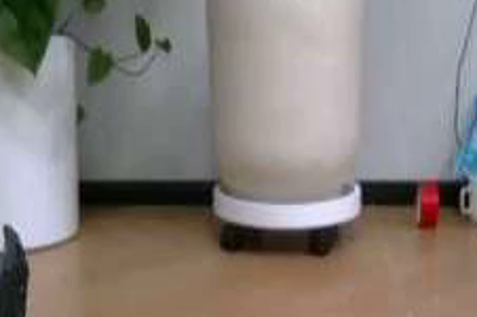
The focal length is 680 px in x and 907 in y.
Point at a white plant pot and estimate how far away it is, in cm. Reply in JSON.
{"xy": [283, 34], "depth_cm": 160.2}
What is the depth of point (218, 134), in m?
1.750
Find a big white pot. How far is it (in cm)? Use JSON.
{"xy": [7, 119], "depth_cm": 172.2}
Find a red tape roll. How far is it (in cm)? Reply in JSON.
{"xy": [429, 193], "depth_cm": 194.0}
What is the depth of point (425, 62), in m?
2.123
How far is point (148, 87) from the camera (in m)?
2.218
